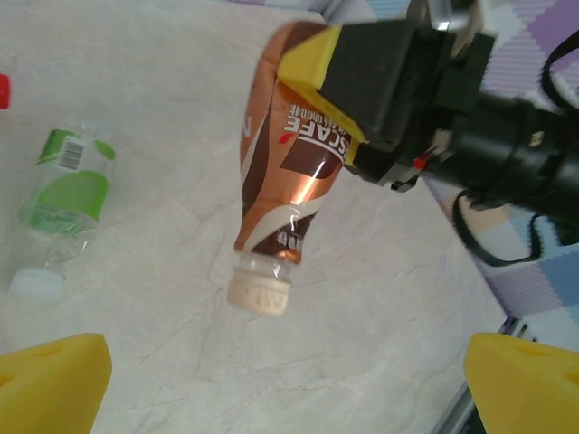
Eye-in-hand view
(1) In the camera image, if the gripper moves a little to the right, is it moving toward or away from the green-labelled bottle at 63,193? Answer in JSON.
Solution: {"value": "away from"}
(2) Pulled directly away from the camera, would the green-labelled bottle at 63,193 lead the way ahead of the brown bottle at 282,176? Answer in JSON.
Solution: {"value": "yes"}
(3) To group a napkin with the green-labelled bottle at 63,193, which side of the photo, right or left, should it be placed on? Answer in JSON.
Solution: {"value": "left"}
